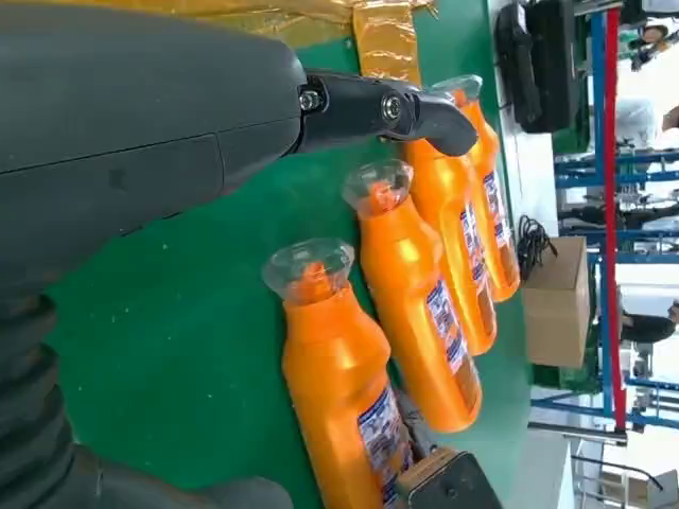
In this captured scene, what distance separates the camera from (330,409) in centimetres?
29.3

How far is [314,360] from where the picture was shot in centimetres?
28.8

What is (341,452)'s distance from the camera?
301 millimetres

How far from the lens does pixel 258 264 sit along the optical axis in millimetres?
300

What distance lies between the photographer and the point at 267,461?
31.0 centimetres

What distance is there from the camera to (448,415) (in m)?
0.402

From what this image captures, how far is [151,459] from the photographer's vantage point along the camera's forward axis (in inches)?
9.24

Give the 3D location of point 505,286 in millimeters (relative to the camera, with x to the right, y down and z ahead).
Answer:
(223, 43, 598)

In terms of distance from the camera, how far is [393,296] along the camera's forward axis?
0.363m

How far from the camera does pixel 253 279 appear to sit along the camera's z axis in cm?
29.6
